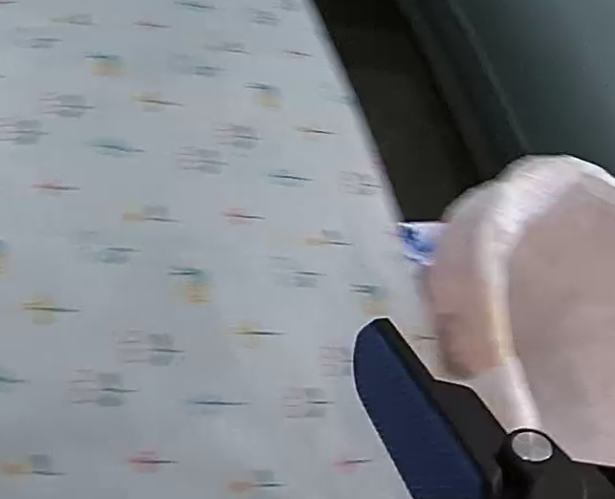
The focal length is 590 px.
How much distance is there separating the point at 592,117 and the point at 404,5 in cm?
43.2

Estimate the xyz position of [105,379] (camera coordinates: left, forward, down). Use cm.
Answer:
(8.4, 24.0, 5.8)

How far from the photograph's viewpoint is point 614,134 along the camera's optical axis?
64.1 centimetres

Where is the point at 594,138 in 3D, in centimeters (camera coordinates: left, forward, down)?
(-35.4, 64.4, -11.5)

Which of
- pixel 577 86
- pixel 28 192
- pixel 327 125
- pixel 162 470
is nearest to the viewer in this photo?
pixel 162 470

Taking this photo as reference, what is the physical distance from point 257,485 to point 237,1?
30.5 centimetres

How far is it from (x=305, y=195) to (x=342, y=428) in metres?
0.128

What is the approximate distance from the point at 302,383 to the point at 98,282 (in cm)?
10.8

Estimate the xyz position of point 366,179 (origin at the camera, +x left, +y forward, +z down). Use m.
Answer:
(-0.036, 0.353, -0.041)

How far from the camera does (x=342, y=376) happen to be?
29.2 centimetres

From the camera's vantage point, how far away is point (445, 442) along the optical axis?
8.8 cm

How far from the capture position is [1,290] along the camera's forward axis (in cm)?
23.3

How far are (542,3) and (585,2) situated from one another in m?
0.095

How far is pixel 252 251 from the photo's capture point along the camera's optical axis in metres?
0.299

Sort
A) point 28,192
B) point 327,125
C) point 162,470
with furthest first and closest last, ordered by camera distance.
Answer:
point 327,125 → point 28,192 → point 162,470

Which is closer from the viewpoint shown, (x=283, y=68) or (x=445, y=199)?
(x=283, y=68)

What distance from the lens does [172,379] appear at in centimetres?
25.4

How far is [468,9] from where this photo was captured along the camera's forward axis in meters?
0.764

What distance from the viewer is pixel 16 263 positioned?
0.792 feet

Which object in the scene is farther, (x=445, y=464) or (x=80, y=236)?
(x=80, y=236)

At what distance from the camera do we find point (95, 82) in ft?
0.985

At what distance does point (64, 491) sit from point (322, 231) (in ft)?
0.612

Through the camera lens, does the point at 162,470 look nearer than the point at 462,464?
No
